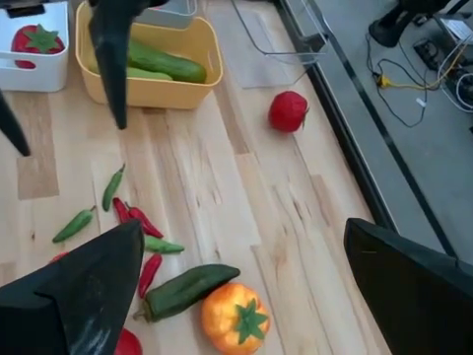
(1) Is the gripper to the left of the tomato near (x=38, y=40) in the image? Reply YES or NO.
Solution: NO
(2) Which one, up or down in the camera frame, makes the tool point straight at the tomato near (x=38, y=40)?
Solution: up
